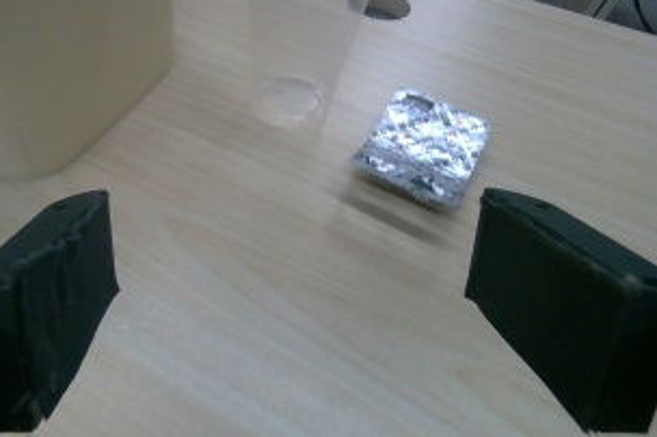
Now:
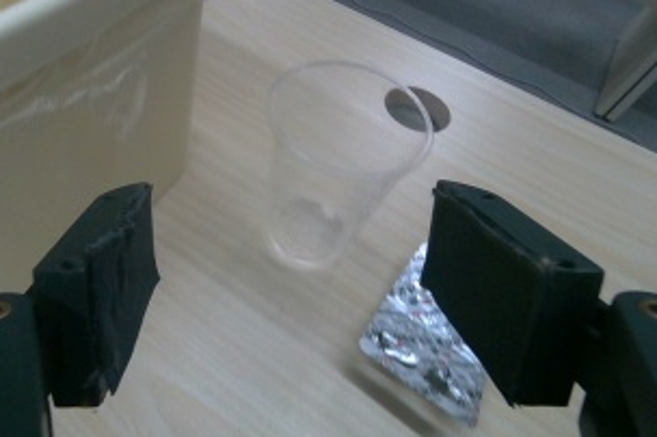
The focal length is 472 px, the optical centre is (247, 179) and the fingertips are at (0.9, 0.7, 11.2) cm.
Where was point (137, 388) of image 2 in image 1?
[152, 227]
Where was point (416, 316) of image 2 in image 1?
[398, 150]
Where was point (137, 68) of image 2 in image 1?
out of view
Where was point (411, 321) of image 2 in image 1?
[394, 152]
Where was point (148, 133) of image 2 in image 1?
[137, 3]
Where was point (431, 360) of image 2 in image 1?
[415, 173]
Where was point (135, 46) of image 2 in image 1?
out of view
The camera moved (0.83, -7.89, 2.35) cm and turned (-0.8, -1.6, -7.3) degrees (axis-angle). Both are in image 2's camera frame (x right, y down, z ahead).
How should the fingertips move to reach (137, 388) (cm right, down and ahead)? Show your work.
Match in image 1: (152, 227)
Lens distortion: small
Corrected for the turn = (152, 227) rotated by (0.8, 1.6, 7.3) degrees = (161, 209)
Shift in y = 209 - 388 = -179 px
Pixels from centre = 209 - 179 = 30 px
Depth = (focal length × move down - pixels from centre × move ahead) / shift = (472 × (-7.89) - 30 × 2.35) / (-179) = (-3724.08 - 70.5) / (-179) = -3794.58 / (-179) = 21.2 cm
Right of the camera = (x - centre x) × depth / focal length = (137 - 247) × 21.2 / 472 = -4.9 cm
Down from the camera = (y - centre y) × depth / focal length = (388 - 179) × 21.2 / 472 = 9.4 cm
From the fingertips = (right, down, depth) - fingertips = (-4.9, 9.4, 21.2) - (0.9, 0.7, 11.2) = (-5.8, 8.7, 10.0) cm
If I closed now, would that point be between the fingertips? no
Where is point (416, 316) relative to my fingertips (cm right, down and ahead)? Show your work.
Match in image 1: (398, 150)
Lens distortion: small
Corrected for the turn = (398, 150) rotated by (0.8, 1.6, 7.3) degrees = (416, 164)
Shift in y = 164 - 316 = -152 px
Pixels from centre = 164 - 179 = -15 px
Depth = (focal length × move down - pixels from centre × move ahead) / shift = (472 × (-7.89) - (-15) × 2.35) / (-152) = (-3724.08 - (-35.25)) / (-152) = -3688.83 / (-152) = 24.3 cm
Right of the camera = (x - centre x) × depth / focal length = (416 - 247) × 24.3 / 472 = 8.7 cm
Down from the camera = (y - centre y) × depth / focal length = (316 - 179) × 24.3 / 472 = 7.1 cm
From the fingertips = (right, down, depth) - fingertips = (8.7, 7.1, 24.3) - (0.9, 0.7, 11.2) = (7.8, 6.4, 13.1) cm
If I closed now, would that point be between the fingertips? no
